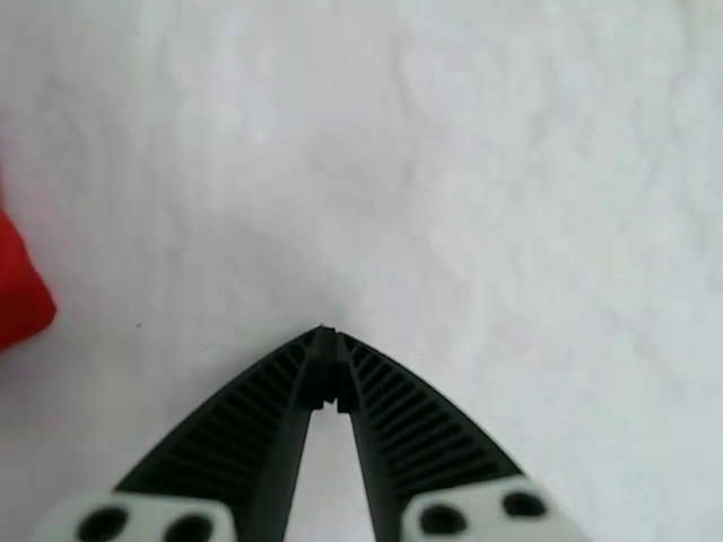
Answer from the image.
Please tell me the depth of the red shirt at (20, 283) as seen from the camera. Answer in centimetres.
around 12.7 centimetres
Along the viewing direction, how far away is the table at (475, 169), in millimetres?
around 119 millimetres
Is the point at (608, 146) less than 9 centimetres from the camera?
no
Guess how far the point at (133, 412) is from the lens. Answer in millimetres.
around 136 millimetres
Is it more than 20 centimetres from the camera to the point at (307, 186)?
no
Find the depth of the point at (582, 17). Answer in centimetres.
around 11.3 centimetres
